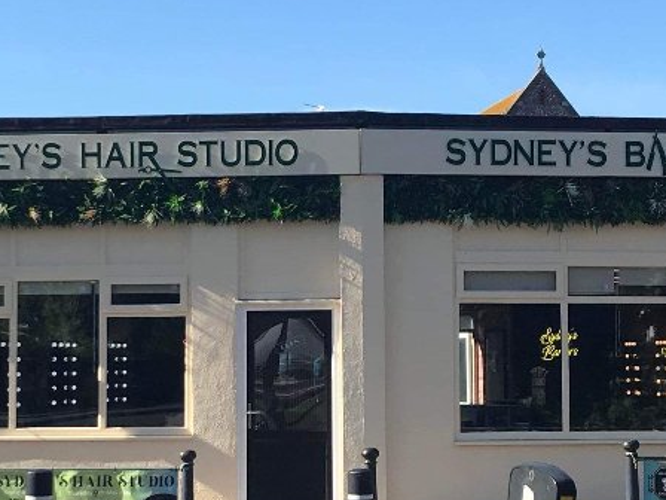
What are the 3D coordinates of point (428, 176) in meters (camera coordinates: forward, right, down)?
(15.87, 1.08, -0.82)

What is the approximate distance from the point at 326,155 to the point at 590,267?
10.9 ft

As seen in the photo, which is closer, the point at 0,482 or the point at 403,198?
the point at 0,482

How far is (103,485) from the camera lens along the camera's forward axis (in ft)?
42.9

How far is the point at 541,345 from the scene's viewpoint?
16024 millimetres

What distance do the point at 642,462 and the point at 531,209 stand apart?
358cm

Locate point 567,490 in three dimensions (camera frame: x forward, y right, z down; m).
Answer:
(5.42, 0.90, 0.93)

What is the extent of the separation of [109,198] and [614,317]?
5.92 m

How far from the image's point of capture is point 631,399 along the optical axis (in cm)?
1615

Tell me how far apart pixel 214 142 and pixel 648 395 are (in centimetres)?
573

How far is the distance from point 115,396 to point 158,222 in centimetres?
203

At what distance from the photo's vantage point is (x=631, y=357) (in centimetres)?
1616

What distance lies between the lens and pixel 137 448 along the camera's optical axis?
1563 cm

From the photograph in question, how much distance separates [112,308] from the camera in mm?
15858

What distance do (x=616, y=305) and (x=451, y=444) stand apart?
2.51 meters

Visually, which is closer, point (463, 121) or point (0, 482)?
point (0, 482)

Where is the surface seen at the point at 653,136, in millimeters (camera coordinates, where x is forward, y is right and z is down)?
(16176, 3651, -1294)

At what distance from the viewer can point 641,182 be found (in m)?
16.2

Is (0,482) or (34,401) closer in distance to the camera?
(0,482)

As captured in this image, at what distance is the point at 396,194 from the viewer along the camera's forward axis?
1586 centimetres

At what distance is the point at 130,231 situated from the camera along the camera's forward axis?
628 inches
